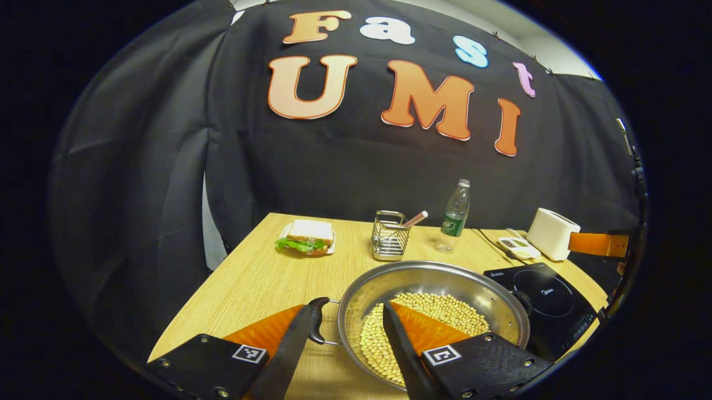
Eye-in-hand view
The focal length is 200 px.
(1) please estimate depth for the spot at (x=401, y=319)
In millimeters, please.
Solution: 110
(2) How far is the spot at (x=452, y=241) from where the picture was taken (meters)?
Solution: 0.49
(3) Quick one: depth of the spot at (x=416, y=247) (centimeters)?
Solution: 52
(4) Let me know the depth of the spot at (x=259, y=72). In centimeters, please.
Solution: 55
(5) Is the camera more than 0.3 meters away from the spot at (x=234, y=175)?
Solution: yes
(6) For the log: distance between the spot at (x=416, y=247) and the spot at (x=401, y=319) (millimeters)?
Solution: 435
